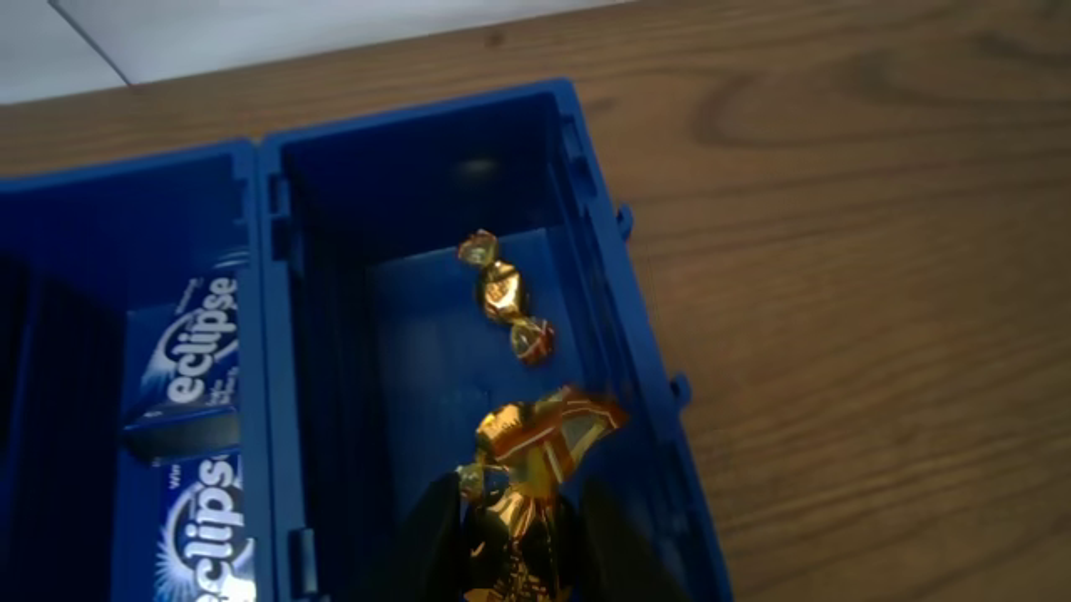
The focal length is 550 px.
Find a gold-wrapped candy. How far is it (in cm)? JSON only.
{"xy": [499, 285], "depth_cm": 22.4}
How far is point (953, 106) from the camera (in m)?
0.28
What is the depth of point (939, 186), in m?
0.26
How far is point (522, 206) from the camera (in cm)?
22.7
